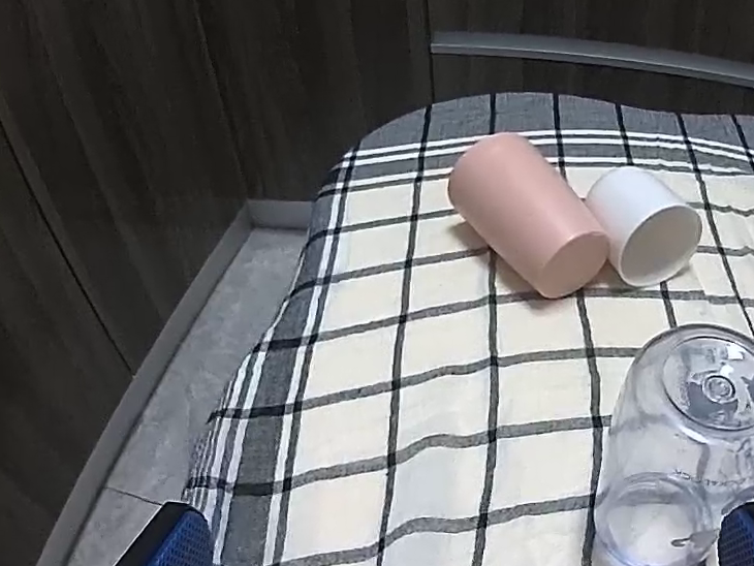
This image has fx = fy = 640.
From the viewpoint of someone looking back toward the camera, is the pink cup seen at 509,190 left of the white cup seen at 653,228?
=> no
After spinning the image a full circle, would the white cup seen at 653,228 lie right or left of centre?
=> right
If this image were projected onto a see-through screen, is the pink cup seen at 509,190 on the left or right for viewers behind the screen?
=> left
